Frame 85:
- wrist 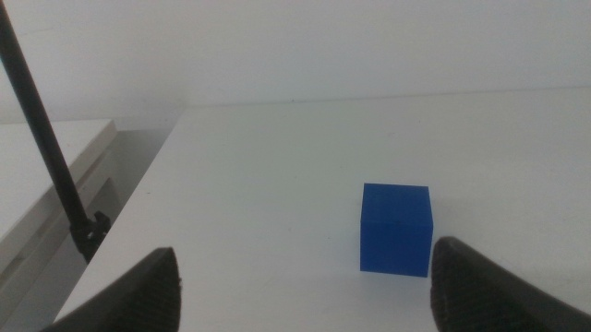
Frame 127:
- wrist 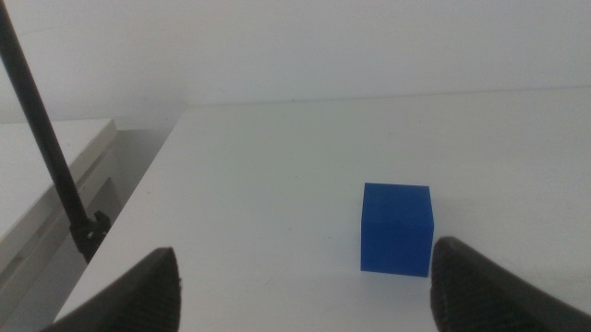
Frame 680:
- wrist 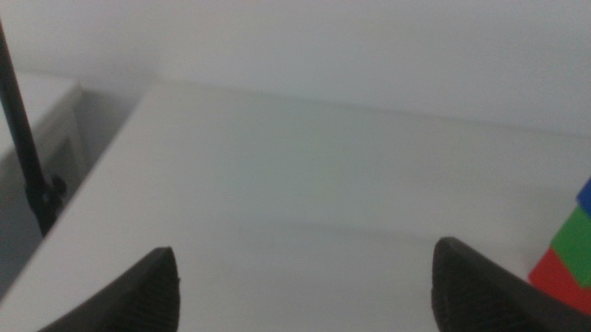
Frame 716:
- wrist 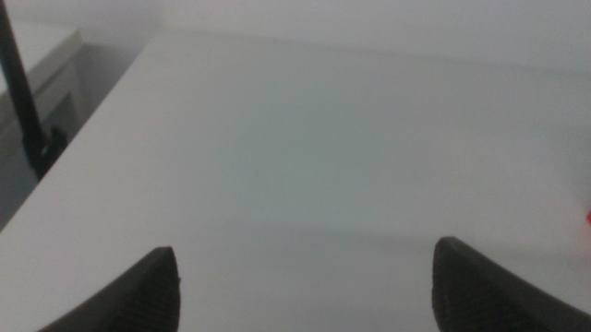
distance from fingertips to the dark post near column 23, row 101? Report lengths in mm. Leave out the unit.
395
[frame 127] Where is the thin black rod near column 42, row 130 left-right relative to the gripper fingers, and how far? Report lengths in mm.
left: 251
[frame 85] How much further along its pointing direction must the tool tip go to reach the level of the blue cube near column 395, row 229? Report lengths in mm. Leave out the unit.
165
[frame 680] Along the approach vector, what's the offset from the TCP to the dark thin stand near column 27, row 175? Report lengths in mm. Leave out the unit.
313
